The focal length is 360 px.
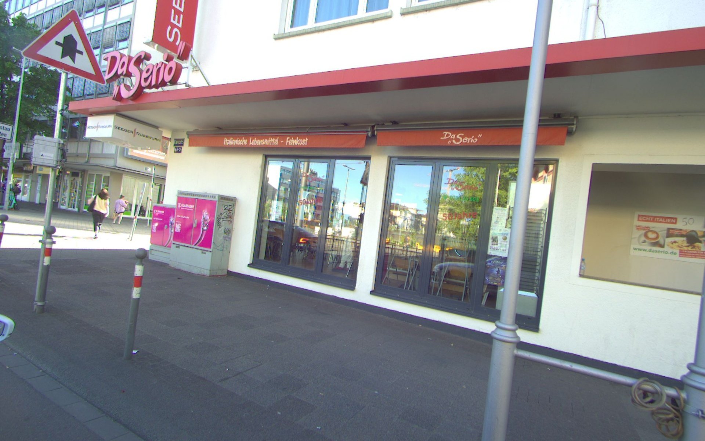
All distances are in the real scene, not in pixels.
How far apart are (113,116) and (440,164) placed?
7.72 metres

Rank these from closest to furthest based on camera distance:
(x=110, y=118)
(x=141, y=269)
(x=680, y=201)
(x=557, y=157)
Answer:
(x=557, y=157), (x=680, y=201), (x=141, y=269), (x=110, y=118)

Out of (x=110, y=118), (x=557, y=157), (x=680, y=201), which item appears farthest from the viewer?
(x=110, y=118)

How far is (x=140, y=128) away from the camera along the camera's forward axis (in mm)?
9007

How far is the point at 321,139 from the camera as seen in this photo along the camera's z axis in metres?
6.68

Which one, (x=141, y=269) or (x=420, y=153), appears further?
(x=141, y=269)

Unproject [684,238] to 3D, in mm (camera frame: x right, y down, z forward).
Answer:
(5416, 128, 5945)

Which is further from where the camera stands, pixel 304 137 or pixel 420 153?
pixel 304 137

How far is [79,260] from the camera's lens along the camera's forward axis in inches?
317

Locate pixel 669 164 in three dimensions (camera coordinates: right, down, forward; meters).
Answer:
(3.93, -0.79, 4.52)

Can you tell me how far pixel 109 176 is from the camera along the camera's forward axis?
80.7 ft

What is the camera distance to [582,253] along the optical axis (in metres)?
4.93

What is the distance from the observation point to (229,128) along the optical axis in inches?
328

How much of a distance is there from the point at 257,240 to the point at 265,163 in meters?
1.63

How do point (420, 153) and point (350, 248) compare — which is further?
point (350, 248)

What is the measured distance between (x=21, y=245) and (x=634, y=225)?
44.6 ft

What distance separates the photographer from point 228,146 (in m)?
7.89

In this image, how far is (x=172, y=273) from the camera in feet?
25.5

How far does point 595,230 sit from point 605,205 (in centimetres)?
45

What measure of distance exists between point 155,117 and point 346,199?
947cm

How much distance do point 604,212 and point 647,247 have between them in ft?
2.74

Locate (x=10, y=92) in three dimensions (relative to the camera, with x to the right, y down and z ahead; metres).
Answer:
(-19.96, -7.71, 21.03)

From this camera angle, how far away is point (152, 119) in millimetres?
8615
